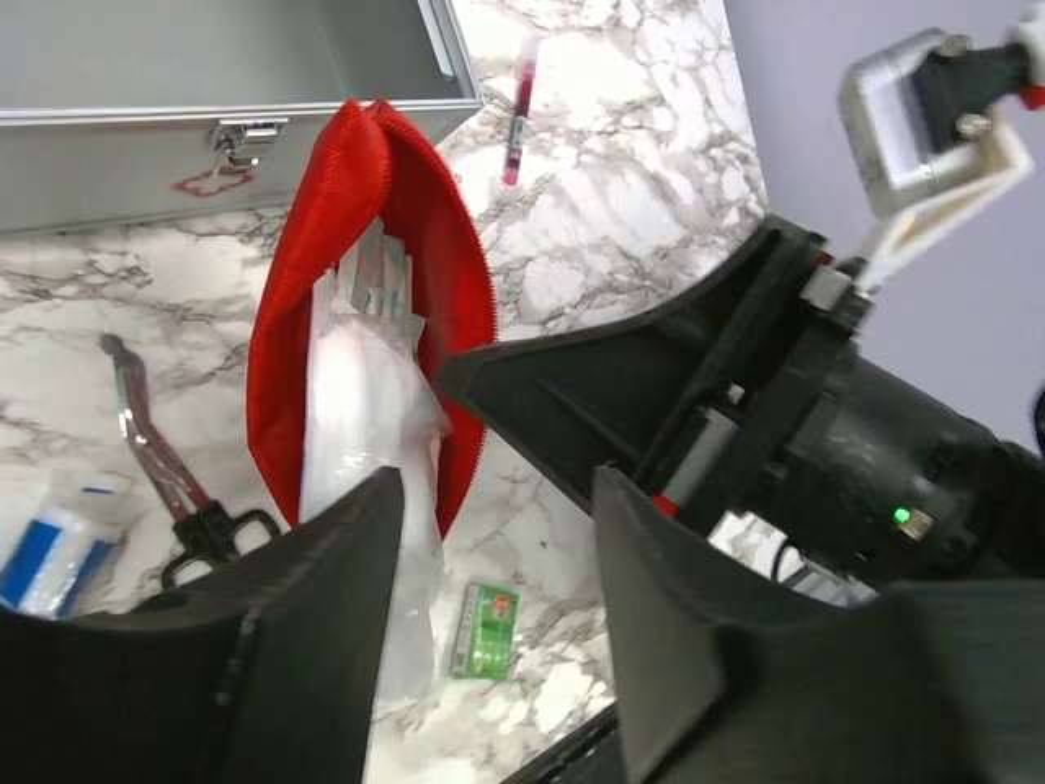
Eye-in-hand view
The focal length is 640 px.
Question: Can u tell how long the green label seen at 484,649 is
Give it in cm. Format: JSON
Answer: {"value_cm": 5.7}

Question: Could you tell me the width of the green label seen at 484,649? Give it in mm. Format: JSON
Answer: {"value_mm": 36}

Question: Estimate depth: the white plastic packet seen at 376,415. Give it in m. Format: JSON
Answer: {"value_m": 0.205}

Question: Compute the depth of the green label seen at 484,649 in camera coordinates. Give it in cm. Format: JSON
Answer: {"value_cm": 41.0}

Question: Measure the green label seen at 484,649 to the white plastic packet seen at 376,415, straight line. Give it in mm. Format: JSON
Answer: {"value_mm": 258}

